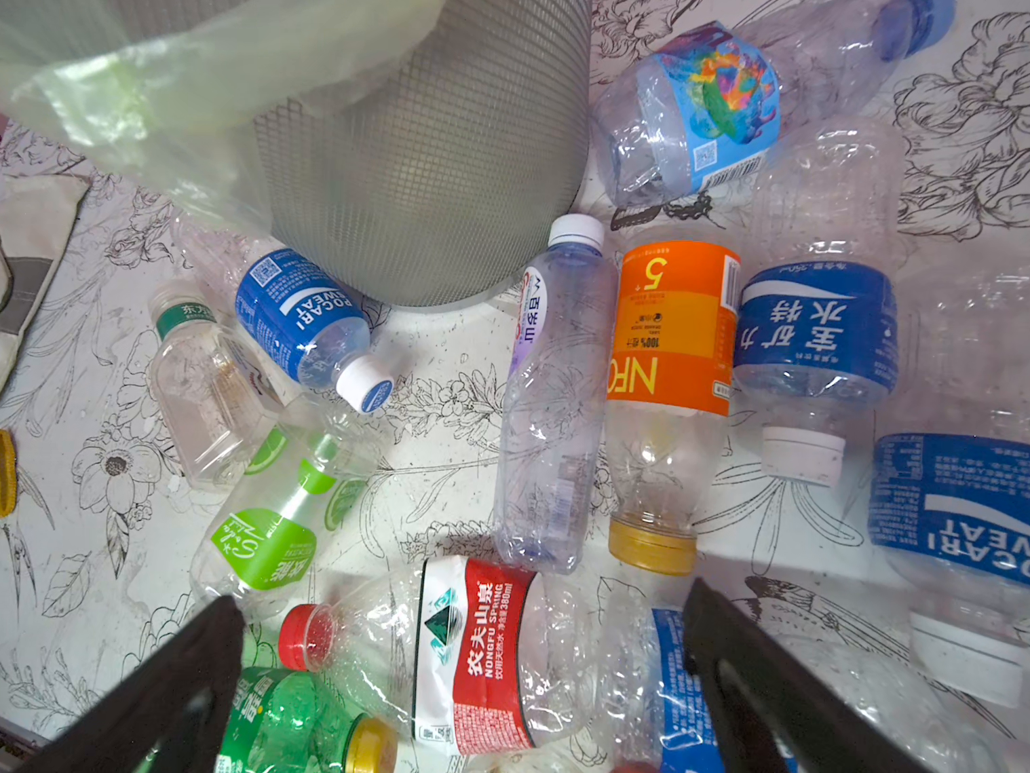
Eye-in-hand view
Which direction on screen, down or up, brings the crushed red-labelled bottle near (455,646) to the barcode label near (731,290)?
Up
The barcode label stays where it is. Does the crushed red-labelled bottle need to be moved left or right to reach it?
Right
